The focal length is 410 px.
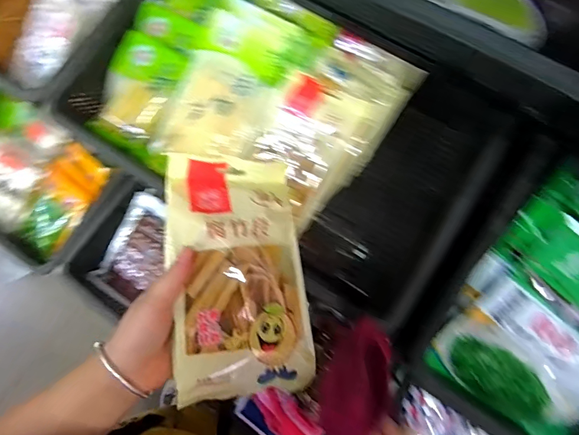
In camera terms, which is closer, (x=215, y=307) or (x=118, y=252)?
(x=215, y=307)

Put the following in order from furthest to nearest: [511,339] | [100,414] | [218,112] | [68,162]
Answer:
[68,162] → [218,112] → [511,339] → [100,414]

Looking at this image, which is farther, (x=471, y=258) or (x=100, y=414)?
(x=471, y=258)

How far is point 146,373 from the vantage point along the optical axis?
33.1cm

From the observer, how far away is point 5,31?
0.669 meters

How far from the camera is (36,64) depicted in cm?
63.7

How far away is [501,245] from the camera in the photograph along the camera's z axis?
1.689 feet

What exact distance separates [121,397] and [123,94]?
18.94 inches

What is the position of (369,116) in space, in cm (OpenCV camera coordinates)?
(10.5, -13.4, 54.6)

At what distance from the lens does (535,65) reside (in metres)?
0.350

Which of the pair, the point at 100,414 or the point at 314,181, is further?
the point at 314,181

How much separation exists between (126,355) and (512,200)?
468 millimetres

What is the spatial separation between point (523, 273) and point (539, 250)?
32 mm

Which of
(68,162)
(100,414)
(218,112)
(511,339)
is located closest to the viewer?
(100,414)

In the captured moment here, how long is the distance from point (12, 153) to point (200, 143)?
1.485 feet

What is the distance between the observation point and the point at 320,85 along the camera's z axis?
1.771 ft

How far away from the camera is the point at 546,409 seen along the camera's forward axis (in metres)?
0.510

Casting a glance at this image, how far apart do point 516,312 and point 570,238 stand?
0.103 metres

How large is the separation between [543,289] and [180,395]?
0.413 m

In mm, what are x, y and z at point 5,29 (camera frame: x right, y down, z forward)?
(-481, -318, 670)

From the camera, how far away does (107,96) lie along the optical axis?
641 mm

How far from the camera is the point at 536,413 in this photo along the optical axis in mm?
516

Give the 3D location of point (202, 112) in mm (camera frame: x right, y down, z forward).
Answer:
(-133, -160, 615)
